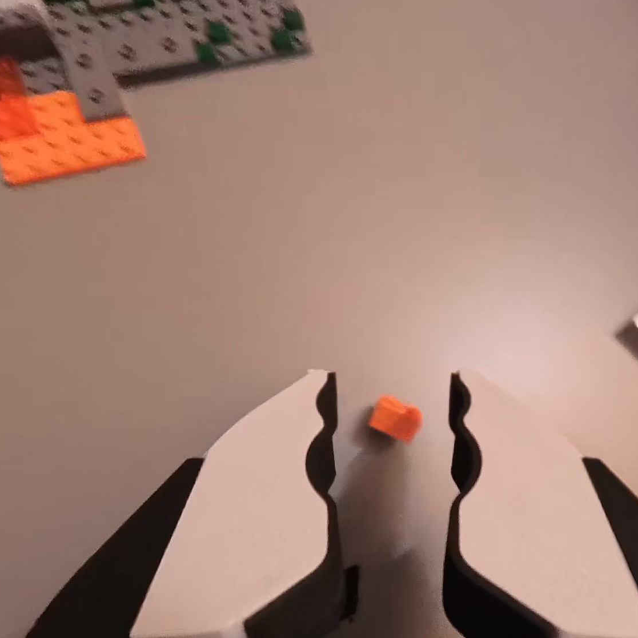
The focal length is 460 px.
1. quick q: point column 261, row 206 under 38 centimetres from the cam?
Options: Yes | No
Yes
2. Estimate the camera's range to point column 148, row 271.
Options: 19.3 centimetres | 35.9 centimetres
19.3 centimetres
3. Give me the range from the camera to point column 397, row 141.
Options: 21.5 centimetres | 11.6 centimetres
21.5 centimetres
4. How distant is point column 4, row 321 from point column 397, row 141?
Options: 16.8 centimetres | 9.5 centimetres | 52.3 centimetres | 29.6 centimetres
16.8 centimetres
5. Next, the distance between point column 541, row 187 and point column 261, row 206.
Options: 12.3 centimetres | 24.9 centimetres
12.3 centimetres
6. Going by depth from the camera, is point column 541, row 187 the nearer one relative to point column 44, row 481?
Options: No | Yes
No
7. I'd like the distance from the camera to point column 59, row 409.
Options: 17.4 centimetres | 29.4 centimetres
17.4 centimetres
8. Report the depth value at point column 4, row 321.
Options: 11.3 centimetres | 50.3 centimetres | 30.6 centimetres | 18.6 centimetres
18.6 centimetres
